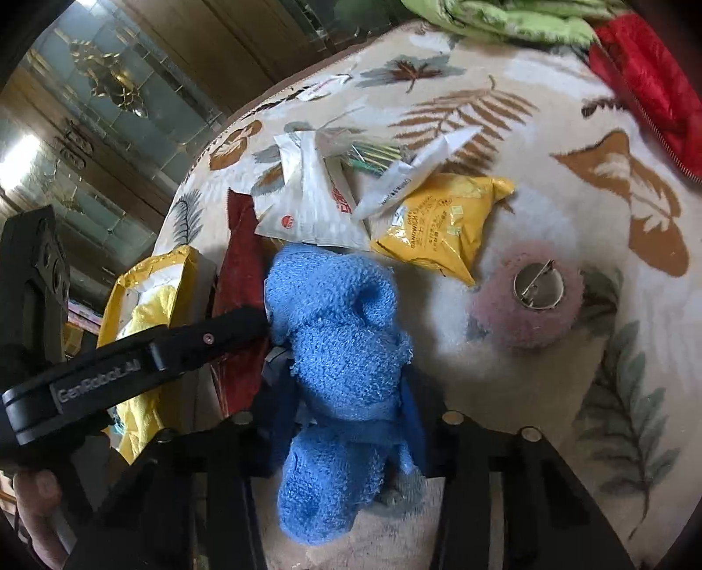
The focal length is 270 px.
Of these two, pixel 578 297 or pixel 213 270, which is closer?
pixel 578 297

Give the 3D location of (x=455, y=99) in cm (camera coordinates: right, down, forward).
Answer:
(10.6, -19.5, 19.9)

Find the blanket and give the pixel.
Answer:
[571,110]

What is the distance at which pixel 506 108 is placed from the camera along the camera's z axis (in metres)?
0.169

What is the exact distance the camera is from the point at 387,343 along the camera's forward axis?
0.350 feet

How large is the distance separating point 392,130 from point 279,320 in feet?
0.657

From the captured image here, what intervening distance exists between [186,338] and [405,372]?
92 mm

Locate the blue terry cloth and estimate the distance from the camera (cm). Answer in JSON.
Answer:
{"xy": [338, 364], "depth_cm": 10.0}

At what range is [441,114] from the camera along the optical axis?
19.7 cm

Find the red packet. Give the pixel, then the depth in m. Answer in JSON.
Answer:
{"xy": [239, 263], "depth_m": 0.149}

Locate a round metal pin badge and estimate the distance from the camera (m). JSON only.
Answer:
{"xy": [538, 285], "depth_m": 0.095}

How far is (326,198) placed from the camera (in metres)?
0.167

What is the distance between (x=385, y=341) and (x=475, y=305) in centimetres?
5.1

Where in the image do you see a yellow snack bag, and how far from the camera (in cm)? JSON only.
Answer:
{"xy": [443, 224], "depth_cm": 12.4}

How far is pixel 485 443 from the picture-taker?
0.208 ft

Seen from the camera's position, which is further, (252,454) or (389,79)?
(389,79)

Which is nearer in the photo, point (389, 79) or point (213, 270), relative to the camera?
point (213, 270)

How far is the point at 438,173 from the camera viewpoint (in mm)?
152

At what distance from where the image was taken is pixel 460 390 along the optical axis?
0.383ft

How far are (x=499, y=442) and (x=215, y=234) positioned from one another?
293 millimetres

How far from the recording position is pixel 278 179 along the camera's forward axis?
0.248 metres

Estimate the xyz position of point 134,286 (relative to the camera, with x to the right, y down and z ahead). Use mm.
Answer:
(-280, -14, 275)
